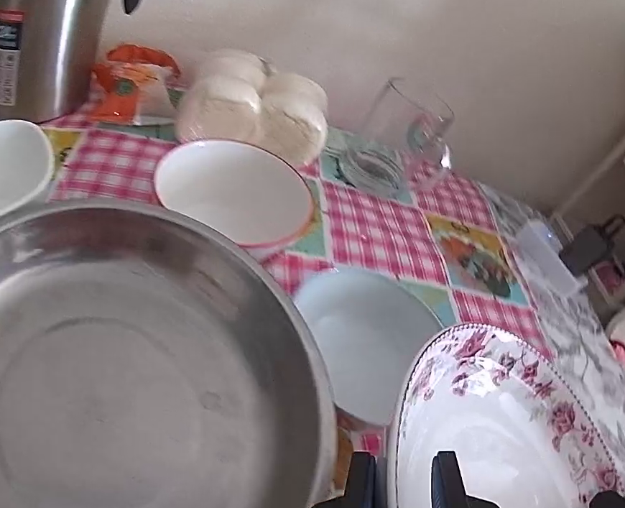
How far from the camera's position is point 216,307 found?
248mm

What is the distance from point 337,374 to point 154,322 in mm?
117

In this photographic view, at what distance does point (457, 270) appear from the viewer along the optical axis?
1.433ft

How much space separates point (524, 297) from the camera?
0.460 m

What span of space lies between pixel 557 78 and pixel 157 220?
0.588m

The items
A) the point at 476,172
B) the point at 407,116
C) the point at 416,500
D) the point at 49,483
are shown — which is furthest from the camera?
the point at 476,172

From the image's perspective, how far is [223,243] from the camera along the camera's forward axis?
0.840 ft

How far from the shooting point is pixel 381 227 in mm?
435

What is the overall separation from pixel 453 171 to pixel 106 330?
0.585 metres

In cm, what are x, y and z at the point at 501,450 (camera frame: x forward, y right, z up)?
(16.1, 7.9, -8.2)

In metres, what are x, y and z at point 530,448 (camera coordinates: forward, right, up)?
(0.169, 0.099, -0.087)

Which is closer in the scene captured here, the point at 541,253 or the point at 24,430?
the point at 24,430

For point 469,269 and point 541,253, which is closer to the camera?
point 469,269

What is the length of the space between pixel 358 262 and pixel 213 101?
19.8 cm

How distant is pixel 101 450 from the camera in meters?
0.180

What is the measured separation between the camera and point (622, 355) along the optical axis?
483mm

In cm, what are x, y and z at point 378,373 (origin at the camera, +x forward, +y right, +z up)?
(28.0, 4.3, -7.8)

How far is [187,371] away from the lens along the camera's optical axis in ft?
0.736

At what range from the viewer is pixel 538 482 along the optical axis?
0.159 m

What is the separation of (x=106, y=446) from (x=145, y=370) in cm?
4.7

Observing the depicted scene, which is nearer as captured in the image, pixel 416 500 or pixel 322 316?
pixel 416 500

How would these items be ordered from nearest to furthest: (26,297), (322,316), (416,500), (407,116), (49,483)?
(416,500)
(49,483)
(26,297)
(322,316)
(407,116)

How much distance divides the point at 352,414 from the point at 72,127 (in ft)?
1.244
